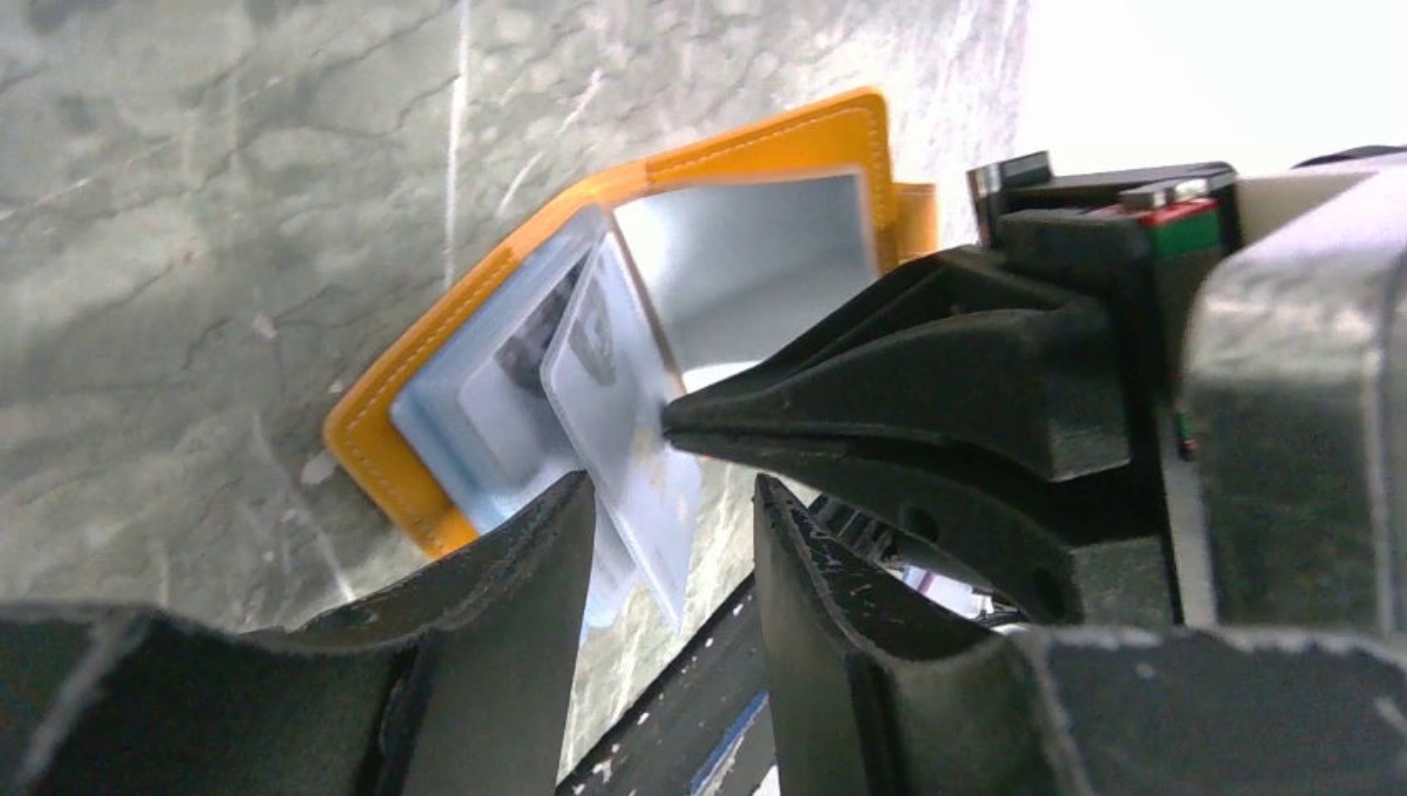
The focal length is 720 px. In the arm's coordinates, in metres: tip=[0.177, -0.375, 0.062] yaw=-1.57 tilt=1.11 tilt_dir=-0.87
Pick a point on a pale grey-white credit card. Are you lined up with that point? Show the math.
Pale grey-white credit card: at (608, 380)
Where the gripper would land if lowered vertically: (672, 486)
Gap right in the image ≈ 0.014 m, ignoring height (the point only appears left of the landing spot because of the viewpoint)
Gap up in the image ≈ 0.016 m
Image right, in the arm's axes = (cos(yaw), sin(yaw)) = (cos(-1.57), sin(-1.57)) = (0.001, -1.000)
Image up, in the arm's axes = (-sin(yaw), cos(yaw)) = (1.000, 0.001)
Move = gap right × image right + gap up × image up = 0.014 × (0.001, -1.000) + 0.016 × (1.000, 0.001) = (0.016, -0.014) m
New position = tip + move = (0.177, -0.375) + (0.016, -0.014) = (0.193, -0.389) m
Distance to move = √(0.016² + (-0.014)²) = 0.021 m
Lined up (within 0.02 m)? 0.021 ≥ 0.02, so no
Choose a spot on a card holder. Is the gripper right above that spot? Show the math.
Card holder: at (823, 140)
Where the gripper would land if lowered vertically: (672, 486)
Gap right in the image ≈ 0.065 m
Gap up in the image ≈ 0.073 m
Image right, in the arm's axes = (cos(yaw), sin(yaw)) = (cos(-1.57), sin(-1.57)) = (0.001, -1.000)
Image up, in the arm's axes = (-sin(yaw), cos(yaw)) = (1.000, 0.001)
Move = gap right × image right + gap up × image up = 0.065 × (0.001, -1.000) + 0.073 × (1.000, 0.001) = (0.073, -0.065) m
New position = tip + move = (0.177, -0.375) + (0.073, -0.065) = (0.250, -0.440) m
Distance to move = √(0.073² + (-0.065)²) = 0.098 m
Lined up (within 0.02 m)? 0.098 ≥ 0.02, so no
